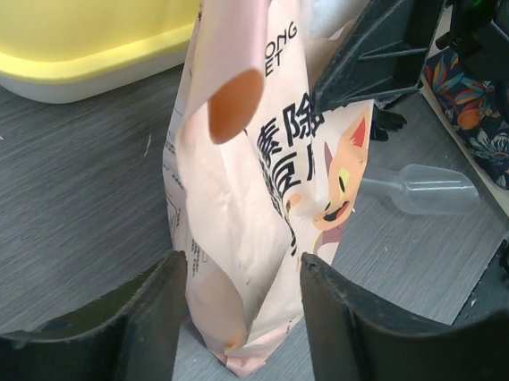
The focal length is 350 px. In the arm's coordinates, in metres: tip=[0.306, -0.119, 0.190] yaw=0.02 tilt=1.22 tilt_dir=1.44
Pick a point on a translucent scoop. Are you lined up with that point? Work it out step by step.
Translucent scoop: pixel (421, 190)
Where the gripper would land if it went straight down: (168, 295)
Offset right in the image ≈ 0.281 m
Offset up in the image ≈ 0.125 m
Image right, in the arm's axes = (cos(yaw), sin(yaw)) = (cos(0.02), sin(0.02)) = (1.000, 0.020)
Image up, in the arm's axes = (-sin(yaw), cos(yaw)) = (-0.020, 1.000)
Move = offset right × image right + offset up × image up = 0.281 × (1.000, 0.020) + 0.125 × (-0.020, 1.000) = (0.279, 0.131) m
Target = tip + move = (0.306, -0.119) + (0.279, 0.131) = (0.585, 0.012) m
Length of the move = √(0.279² + 0.131²) = 0.308 m
Lined up (within 0.02 m)? 0.308 ≥ 0.02, so no
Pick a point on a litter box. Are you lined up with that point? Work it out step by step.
Litter box: pixel (54, 51)
Where the gripper would land if it went straight down: (168, 295)
Offset right in the image ≈ -0.101 m
Offset up in the image ≈ 0.144 m
Image right, in the arm's axes = (cos(yaw), sin(yaw)) = (cos(0.02), sin(0.02)) = (1.000, 0.020)
Image up, in the arm's axes = (-sin(yaw), cos(yaw)) = (-0.020, 1.000)
Move = offset right × image right + offset up × image up = -0.101 × (1.000, 0.020) + 0.144 × (-0.020, 1.000) = (-0.104, 0.142) m
Target = tip + move = (0.306, -0.119) + (-0.104, 0.142) = (0.202, 0.023) m
Length of the move = √((-0.104)² + 0.142²) = 0.176 m
Lined up (within 0.02 m)? 0.176 ≥ 0.02, so no
